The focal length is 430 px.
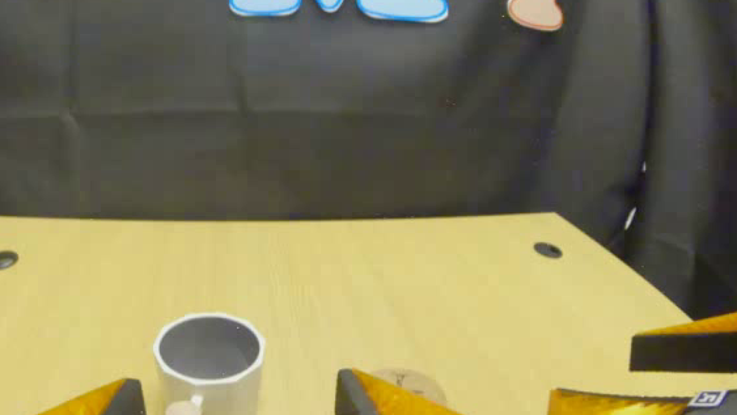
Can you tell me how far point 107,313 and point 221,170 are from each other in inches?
14.46

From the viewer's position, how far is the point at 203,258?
1.799ft

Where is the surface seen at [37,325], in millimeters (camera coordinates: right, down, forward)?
(-354, 161, 341)

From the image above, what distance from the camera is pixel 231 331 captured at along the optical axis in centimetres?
31.2

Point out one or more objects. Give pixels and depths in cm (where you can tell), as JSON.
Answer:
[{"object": "wooden desktop", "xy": [305, 286], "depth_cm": 52.7}, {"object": "white cup", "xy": [208, 369], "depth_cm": 31.8}, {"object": "round coaster", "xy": [416, 385]}]

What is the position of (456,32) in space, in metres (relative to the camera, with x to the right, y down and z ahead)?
(0.181, -0.348, 0.695)

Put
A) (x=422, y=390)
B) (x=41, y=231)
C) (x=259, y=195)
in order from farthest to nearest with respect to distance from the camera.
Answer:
(x=259, y=195) > (x=41, y=231) > (x=422, y=390)

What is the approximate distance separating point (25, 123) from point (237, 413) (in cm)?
65.9

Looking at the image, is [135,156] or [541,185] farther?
[541,185]

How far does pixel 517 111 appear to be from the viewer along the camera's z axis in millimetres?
786

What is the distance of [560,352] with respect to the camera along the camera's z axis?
18.07 inches

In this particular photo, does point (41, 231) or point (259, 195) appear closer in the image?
point (41, 231)

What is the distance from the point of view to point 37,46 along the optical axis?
48.8 cm

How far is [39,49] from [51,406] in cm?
63.4

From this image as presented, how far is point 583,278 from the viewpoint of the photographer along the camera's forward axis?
0.629 metres

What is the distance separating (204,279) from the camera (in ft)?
1.650

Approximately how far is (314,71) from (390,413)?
2.150 feet

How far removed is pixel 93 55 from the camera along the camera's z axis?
0.535 metres
